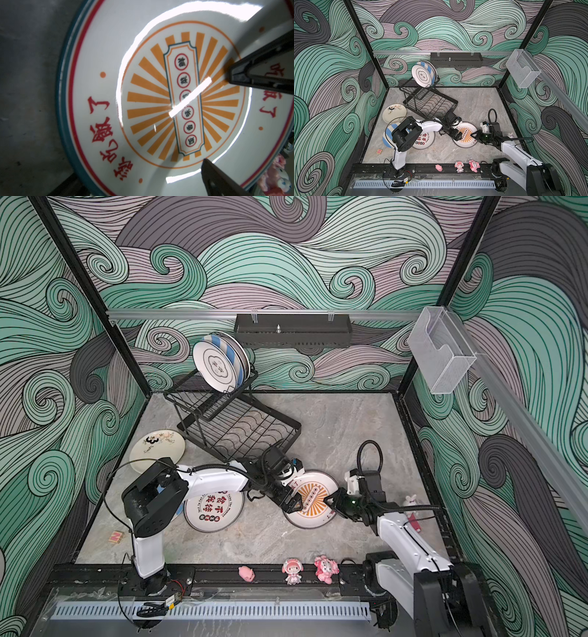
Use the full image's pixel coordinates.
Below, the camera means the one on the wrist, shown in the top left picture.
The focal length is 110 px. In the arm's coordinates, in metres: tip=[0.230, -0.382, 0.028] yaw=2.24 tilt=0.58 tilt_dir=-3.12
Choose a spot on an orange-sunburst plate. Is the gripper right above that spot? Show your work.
Orange-sunburst plate: at (112, 67)
Going straight down, the gripper lands at: (145, 160)
Gap right in the picture ≈ -0.028 m
Gap up in the picture ≈ 0.073 m
Picture right, in the arm's axes = (cos(yaw), sin(yaw)) = (cos(2.24), sin(2.24)) = (-0.620, 0.784)
Picture up, in the arm's axes = (-sin(yaw), cos(yaw)) = (-0.784, -0.620)
Move = gap right * picture right + gap up * picture up = -0.028 * (-0.620, 0.784) + 0.073 * (-0.784, -0.620) = (-0.040, -0.067) m
Goal = tip + move = (0.230, -0.382) + (-0.040, -0.067) = (0.190, -0.449) m
Distance to move = sqrt((-0.040)^2 + (-0.067)^2) = 0.078 m
Lined up (within 0.02 m)? 0.078 >= 0.02, so no
